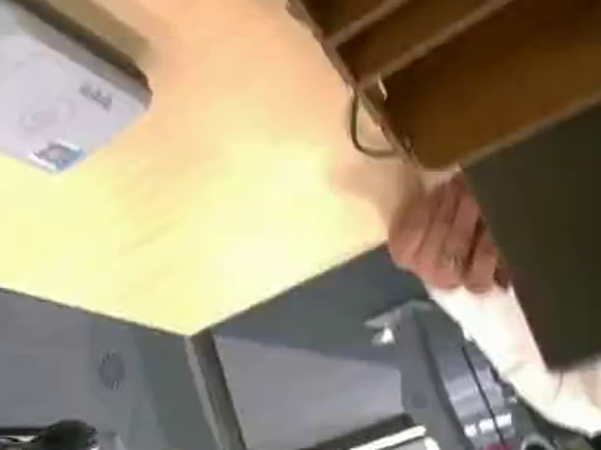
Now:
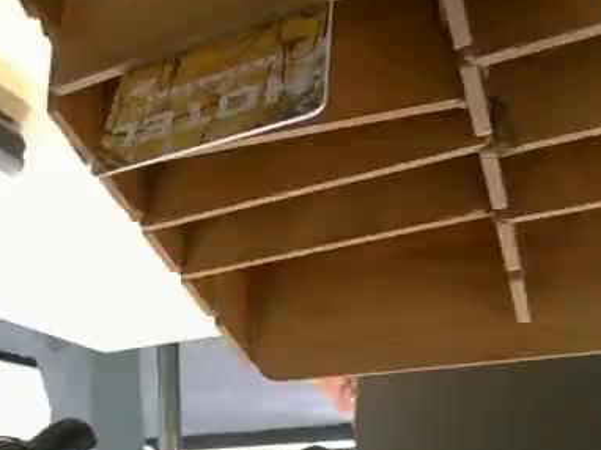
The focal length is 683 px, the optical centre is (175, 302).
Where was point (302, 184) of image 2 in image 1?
out of view
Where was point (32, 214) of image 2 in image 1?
[139, 168]
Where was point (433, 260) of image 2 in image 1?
[548, 27]
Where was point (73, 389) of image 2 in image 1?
[140, 419]
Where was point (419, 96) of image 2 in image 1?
out of view
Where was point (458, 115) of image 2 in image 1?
out of view
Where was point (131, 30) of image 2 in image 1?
out of view
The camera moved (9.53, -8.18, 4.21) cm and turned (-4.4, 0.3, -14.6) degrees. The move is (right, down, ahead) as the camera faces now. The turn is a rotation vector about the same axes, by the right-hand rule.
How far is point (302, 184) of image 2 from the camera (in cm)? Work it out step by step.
Same point in image 1: out of view, so can't triangulate
Depth ~ 19.2 cm
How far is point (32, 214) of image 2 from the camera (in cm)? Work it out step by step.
Same point in image 1: (139, 168)
Lens distortion: small
With the camera's turn undone = (139, 168) rotated by (4.4, -0.3, 14.6) degrees = (177, 108)
Shift in x = 177 - 32 = 145 px
Pixels from centre = 177 - 175 = 2 px
Depth = (focal length * move right - pixels from centre * move ahead) / shift = (683 * 9.53 - 2 * 4.21) / 145 = (6508.99 - 8.42) / 145 = 6500.57 / 145 = 44.8 cm
